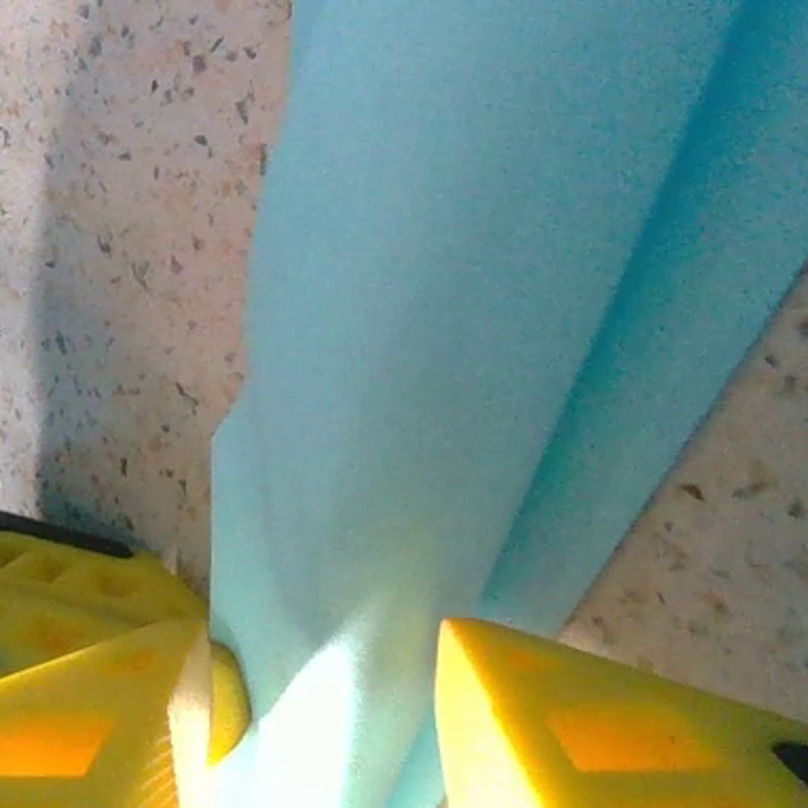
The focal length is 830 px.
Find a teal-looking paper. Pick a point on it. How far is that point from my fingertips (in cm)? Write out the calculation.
Where the fingertips would meet: pixel (322, 663), depth: about 9.3 cm
Teal-looking paper: pixel (506, 66), depth: about 8.7 cm
Forward = object depth - fingertip depth = 8.7 - 9.3 = -0.6 cm
Right of the fingertips: about 1.9 cm
Down from the fingertips: about -6.5 cm
Straight-line distance = sqrt(forward^2 + right^2 + down^2) = sqrt((-0.6)^2 + 1.9^2 + (-6.5)^2) = 6.8 cm
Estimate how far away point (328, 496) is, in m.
0.11
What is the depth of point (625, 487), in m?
0.09
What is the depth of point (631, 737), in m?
0.07
